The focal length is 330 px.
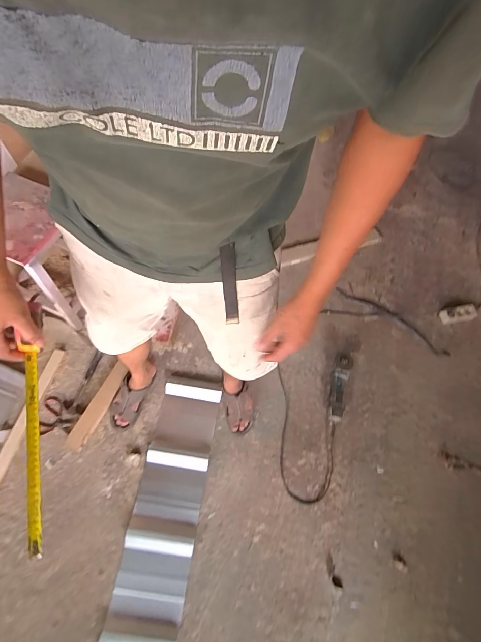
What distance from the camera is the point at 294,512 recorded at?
46.28 inches

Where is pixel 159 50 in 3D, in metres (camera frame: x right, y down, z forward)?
(-0.043, -0.144, 0.176)

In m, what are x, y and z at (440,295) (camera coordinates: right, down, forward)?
(1.010, -0.127, 1.674)

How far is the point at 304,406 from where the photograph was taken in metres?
1.36

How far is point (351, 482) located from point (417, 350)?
67.9 centimetres

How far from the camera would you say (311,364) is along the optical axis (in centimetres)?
142.8

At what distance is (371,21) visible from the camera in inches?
6.65

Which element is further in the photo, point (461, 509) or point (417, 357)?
point (417, 357)

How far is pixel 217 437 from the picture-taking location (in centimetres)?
127.4

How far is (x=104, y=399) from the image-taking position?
130.1cm

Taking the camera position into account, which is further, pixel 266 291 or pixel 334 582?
pixel 334 582

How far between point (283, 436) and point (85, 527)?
0.76m

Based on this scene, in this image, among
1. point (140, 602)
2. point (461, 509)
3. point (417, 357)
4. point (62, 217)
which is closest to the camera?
point (62, 217)

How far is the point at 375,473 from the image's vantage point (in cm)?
126.0

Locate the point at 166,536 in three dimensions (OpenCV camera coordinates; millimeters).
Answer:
(-251, 726, 1118)

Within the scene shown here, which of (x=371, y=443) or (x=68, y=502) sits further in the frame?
(x=371, y=443)

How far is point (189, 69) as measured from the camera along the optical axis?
188 mm

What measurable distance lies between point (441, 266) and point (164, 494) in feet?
5.69

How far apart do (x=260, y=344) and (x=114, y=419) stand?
927 millimetres

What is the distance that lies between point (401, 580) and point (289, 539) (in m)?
0.39

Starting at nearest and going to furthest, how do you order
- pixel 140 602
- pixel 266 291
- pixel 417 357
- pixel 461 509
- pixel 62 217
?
pixel 62 217 → pixel 266 291 → pixel 140 602 → pixel 461 509 → pixel 417 357

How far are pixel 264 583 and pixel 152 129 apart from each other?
1330mm

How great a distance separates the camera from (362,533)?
1.18 meters
